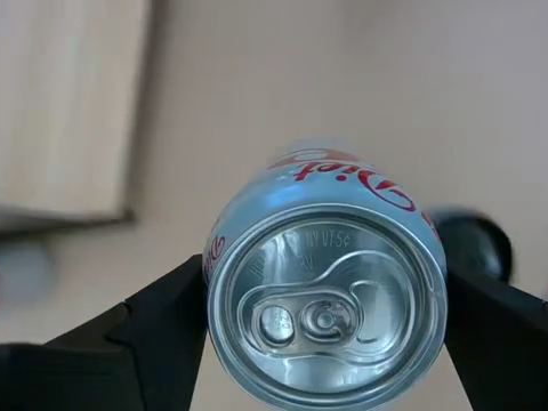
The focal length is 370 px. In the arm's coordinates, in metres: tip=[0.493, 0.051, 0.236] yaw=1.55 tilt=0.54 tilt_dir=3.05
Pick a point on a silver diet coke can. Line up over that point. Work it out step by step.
Silver diet coke can: at (327, 305)
Where the gripper would land: (321, 273)
Gap right in the image: about -0.003 m
Gap up in the image: about -0.007 m
Image right, in the arm's axes = (cos(yaw), sin(yaw)) = (cos(1.55), sin(1.55)) = (0.021, 1.000)
Image up, in the arm's axes = (-sin(yaw), cos(yaw)) = (-1.000, 0.021)
Move = gap right * image right + gap up * image up = -0.003 * (0.021, 1.000) + (-0.007) * (-1.000, 0.021) = (0.007, -0.003) m
Target = tip + move = (0.493, 0.051) + (0.007, -0.003) = (0.500, 0.048) m
Distance to move = sqrt(0.007^2 + (-0.003)^2) = 0.008 m
Lined up already (within 0.02 m)? 0.008 < 0.02, so yes
